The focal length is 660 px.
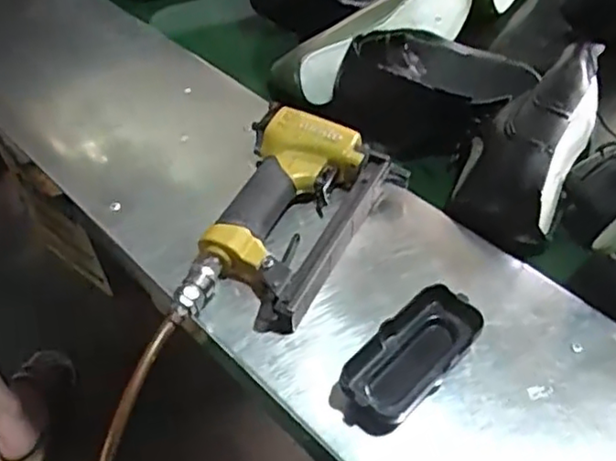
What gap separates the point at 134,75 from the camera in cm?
96.5

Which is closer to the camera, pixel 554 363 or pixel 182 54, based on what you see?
pixel 554 363

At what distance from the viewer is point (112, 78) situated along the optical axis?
97.3cm

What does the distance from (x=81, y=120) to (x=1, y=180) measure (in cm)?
46.1

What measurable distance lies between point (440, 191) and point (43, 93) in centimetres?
66.3

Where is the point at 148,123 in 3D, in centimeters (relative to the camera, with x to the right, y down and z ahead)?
(-25.7, -17.4, 107.2)

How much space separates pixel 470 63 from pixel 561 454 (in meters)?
0.518

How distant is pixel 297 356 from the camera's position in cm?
48.9

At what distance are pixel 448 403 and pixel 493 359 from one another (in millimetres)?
51

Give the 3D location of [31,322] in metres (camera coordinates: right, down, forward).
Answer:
(-0.669, 0.223, 1.616)

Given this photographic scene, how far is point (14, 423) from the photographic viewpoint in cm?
111.3

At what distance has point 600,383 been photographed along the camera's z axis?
1.536ft

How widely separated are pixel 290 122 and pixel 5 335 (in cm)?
131.7

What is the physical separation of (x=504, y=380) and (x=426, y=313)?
0.072 metres

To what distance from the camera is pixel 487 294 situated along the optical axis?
0.524 meters

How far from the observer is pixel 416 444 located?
0.444 meters

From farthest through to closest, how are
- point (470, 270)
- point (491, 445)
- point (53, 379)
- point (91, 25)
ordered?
point (53, 379) → point (91, 25) → point (470, 270) → point (491, 445)

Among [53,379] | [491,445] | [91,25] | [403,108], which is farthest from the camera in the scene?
[53,379]

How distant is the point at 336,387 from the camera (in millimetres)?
461

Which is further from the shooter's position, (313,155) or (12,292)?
(12,292)

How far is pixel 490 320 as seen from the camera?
0.501 meters

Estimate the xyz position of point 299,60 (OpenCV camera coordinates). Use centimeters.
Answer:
(-0.9, -18.5, 72.1)

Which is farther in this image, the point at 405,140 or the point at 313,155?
the point at 405,140
